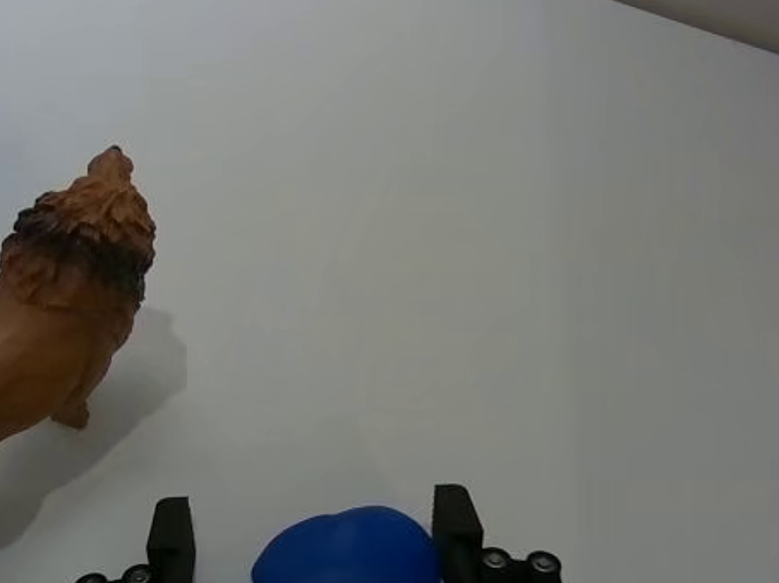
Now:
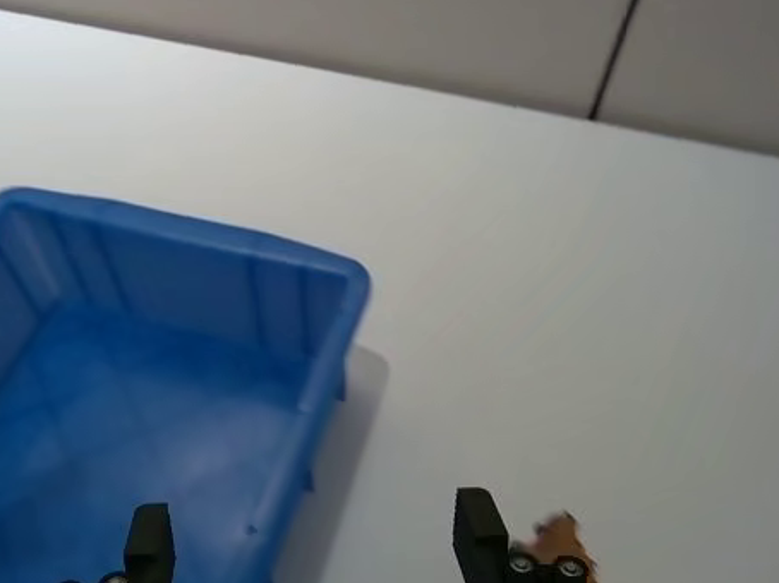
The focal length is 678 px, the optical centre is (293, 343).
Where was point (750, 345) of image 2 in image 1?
[401, 97]
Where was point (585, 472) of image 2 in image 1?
[208, 206]
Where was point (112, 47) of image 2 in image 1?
out of view
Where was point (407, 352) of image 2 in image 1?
[7, 77]
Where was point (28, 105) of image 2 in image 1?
out of view
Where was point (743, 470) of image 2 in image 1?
[380, 208]
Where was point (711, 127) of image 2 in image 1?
out of view
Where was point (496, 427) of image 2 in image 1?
hidden
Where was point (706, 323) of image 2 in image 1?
[359, 75]
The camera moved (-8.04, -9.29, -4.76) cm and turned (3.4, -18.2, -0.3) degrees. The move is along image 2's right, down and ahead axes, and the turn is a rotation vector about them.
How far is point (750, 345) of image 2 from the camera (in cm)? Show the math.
In image 1: (401, 97)
Lens distortion: small
Corrected for the turn = (401, 97) rotated by (-3.4, 18.2, 0.3) degrees = (639, 119)
Disparity in y = 119 - 345 = -226 px
Pixels from centre = 119 - 343 = -224 px
Depth = (focal length * move down - pixels from centre * move ahead) / disparity = (678 * (-9.29) - (-224) * (-4.76)) / (-226) = (-6298.62 - 1066.24) / (-226) = -7364.86 / (-226) = 32.6 cm
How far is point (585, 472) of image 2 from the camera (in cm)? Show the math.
In image 1: (208, 206)
Lens distortion: small
Corrected for the turn = (208, 206) rotated by (-3.4, 18.2, 0.3) degrees = (426, 247)
Disparity in y = 247 - 472 = -225 px
Pixels from centre = 247 - 343 = -96 px
Depth = (focal length * move down - pixels from centre * move ahead) / disparity = (678 * (-9.29) - (-96) * (-4.76)) / (-225) = (-6298.62 - 456.96) / (-225) = -6755.58 / (-225) = 30.0 cm
